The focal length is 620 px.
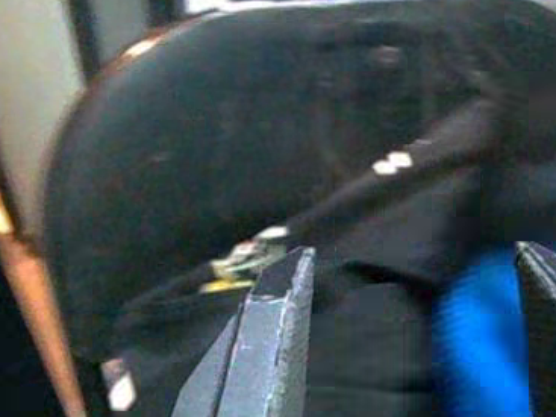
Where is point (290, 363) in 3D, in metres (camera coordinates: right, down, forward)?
(0.002, 0.020, 0.082)

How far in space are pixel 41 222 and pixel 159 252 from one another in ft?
0.21

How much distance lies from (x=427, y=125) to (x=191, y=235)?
170 mm

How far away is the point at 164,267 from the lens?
14.52 inches

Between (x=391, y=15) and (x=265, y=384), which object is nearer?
(x=265, y=384)

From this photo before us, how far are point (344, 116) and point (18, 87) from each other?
676mm

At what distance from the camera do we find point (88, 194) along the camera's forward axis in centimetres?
35.0

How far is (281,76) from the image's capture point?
38.5cm

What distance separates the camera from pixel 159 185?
36.5 cm

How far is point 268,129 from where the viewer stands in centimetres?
38.3

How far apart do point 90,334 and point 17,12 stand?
0.64 meters

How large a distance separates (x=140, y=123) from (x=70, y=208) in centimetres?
5.9

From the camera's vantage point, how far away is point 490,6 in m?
0.42

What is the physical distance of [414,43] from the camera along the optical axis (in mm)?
406

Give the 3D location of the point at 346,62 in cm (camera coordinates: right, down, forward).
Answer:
(4.4, -9.3, 39.5)

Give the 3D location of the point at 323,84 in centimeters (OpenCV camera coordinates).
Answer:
(3.0, -7.8, 39.1)

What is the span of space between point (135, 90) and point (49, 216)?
8.2 centimetres

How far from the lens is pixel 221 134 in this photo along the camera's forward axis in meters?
0.38

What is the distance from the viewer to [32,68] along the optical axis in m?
0.89

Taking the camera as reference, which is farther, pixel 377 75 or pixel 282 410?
pixel 377 75
